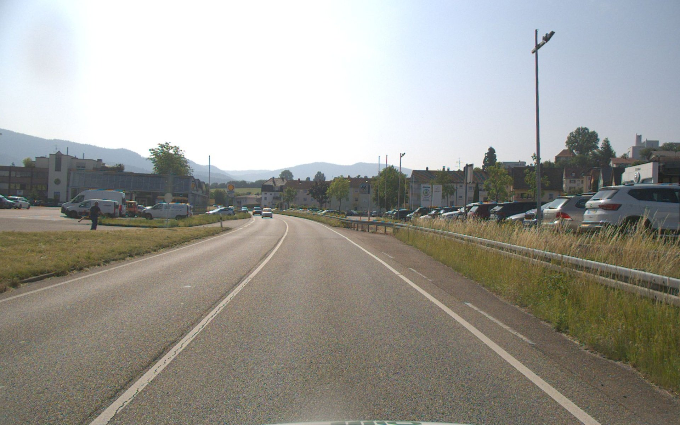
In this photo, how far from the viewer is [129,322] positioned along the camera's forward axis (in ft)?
26.1

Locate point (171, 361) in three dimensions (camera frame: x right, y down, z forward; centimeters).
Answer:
(-179, 149, 587)

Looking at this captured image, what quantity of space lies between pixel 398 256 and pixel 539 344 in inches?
528

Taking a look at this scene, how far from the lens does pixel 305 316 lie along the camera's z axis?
27.9 feet

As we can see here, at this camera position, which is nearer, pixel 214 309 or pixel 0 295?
pixel 214 309

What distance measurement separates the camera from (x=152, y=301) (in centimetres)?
975

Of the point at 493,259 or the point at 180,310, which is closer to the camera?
the point at 180,310

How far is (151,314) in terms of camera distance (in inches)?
334

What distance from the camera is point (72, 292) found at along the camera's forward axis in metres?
10.9

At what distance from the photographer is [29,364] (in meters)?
5.84

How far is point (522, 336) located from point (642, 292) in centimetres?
149

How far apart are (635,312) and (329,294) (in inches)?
219

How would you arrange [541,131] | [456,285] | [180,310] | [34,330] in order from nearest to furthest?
[34,330] → [180,310] → [456,285] → [541,131]

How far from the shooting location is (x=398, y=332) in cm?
741

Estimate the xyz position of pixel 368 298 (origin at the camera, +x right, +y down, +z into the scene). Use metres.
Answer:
(0.40, 1.53, 10.24)

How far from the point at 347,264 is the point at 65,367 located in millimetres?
11323

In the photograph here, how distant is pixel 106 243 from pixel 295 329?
597 inches

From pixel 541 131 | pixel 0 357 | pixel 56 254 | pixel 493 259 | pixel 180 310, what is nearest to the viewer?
pixel 0 357

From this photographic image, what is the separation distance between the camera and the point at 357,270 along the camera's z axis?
1506cm

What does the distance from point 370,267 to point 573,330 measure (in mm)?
8630

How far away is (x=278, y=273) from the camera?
13999mm

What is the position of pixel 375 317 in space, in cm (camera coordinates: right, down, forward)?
(44, 152, 843)

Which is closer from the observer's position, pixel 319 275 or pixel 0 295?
pixel 0 295
